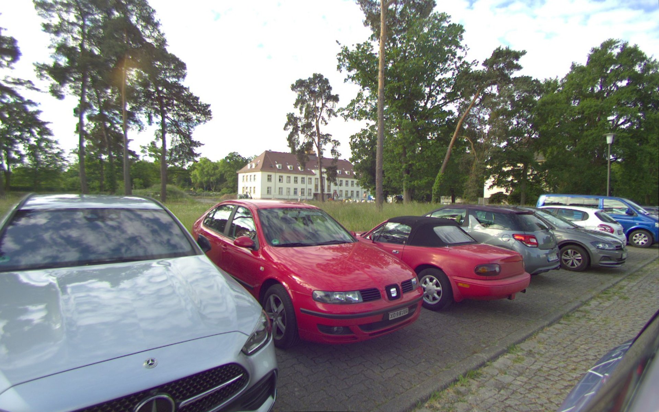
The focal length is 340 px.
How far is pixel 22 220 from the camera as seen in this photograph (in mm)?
2785

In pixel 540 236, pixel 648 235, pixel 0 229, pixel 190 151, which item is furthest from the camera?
pixel 190 151

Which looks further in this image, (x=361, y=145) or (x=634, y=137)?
(x=361, y=145)

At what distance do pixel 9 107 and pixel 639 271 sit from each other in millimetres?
55959

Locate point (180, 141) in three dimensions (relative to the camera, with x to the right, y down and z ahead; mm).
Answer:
(-19339, -7792, 45502)

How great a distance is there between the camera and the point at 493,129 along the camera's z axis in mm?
40216

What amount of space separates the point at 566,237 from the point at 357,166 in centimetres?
6374

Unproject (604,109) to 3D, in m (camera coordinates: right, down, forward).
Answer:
(43.43, -13.83, 52.98)

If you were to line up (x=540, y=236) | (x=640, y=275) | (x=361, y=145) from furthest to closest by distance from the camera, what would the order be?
(x=361, y=145)
(x=640, y=275)
(x=540, y=236)

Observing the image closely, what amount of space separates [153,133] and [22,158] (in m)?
62.2

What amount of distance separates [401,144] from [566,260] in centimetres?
3875

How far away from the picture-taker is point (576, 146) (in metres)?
55.1

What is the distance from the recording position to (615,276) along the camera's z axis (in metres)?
7.37

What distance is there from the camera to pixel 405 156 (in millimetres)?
46088

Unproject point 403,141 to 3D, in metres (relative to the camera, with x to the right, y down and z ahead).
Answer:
(10.62, -7.85, 46.17)

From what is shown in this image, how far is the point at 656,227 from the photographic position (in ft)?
42.4

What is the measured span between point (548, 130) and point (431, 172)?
19221mm

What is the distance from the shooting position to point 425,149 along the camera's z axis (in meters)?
48.4

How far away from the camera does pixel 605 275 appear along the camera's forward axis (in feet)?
24.6

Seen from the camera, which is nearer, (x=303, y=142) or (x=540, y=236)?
(x=540, y=236)

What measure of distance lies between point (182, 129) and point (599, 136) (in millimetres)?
60440

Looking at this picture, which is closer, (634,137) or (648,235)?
(648,235)

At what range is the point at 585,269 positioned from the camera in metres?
8.14
